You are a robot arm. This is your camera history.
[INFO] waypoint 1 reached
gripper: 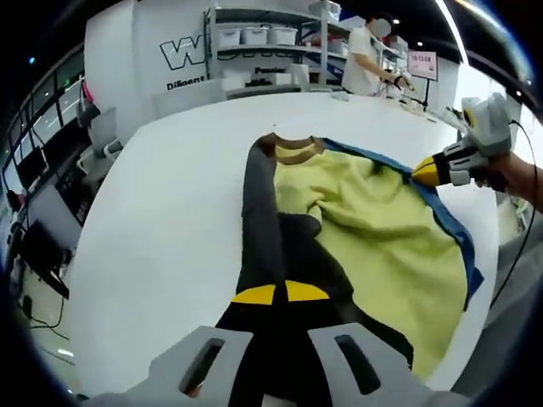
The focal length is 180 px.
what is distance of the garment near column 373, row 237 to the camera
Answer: 16.4 centimeters
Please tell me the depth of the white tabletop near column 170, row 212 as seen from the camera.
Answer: 21.4 centimeters
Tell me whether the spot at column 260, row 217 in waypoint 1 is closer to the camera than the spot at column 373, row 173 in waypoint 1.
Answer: Yes
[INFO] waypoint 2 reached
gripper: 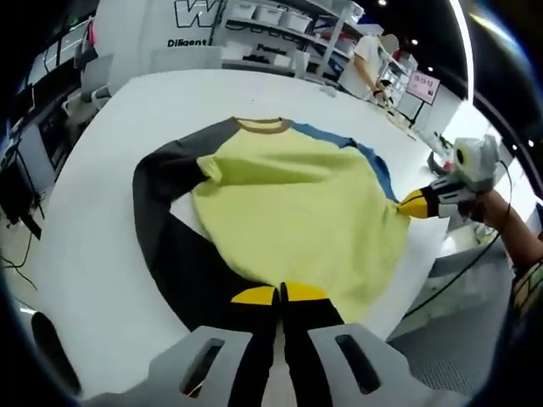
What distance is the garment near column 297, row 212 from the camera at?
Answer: 17.7 centimeters
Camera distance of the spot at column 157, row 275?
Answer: 11.0 centimeters
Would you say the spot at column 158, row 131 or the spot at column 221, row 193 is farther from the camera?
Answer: The spot at column 158, row 131
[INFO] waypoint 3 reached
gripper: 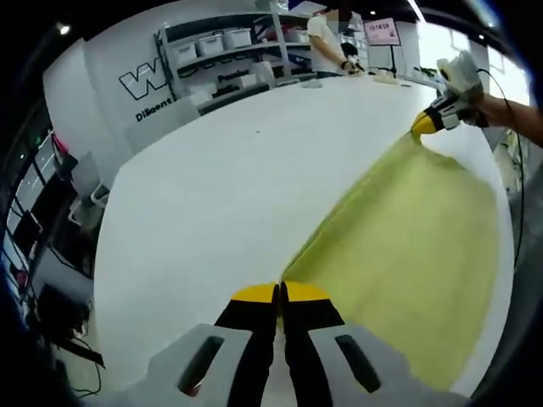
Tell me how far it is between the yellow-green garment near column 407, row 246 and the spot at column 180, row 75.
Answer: 275.2 centimeters
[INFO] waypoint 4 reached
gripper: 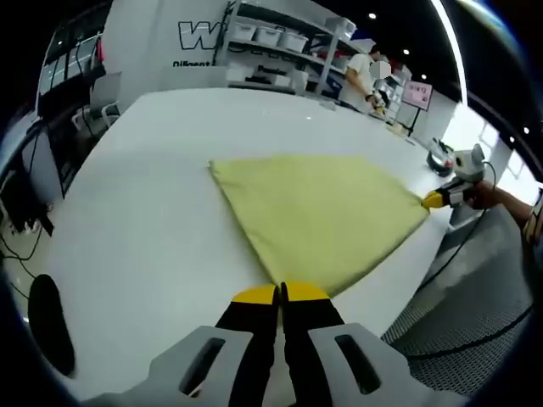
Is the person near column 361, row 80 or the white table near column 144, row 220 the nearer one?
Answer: The white table
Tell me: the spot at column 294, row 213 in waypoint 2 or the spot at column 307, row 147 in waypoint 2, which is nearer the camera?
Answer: The spot at column 294, row 213 in waypoint 2
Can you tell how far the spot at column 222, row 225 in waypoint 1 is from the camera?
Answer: 19.7 centimeters
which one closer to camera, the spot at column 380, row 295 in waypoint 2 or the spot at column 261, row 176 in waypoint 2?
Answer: The spot at column 380, row 295 in waypoint 2
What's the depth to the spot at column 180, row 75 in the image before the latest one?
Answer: 171.8 centimeters
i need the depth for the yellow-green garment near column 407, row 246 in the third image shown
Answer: 13.7 centimeters
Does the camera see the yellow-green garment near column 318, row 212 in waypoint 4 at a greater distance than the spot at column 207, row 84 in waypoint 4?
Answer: No
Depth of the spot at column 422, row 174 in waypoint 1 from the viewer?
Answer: 19.0 centimeters
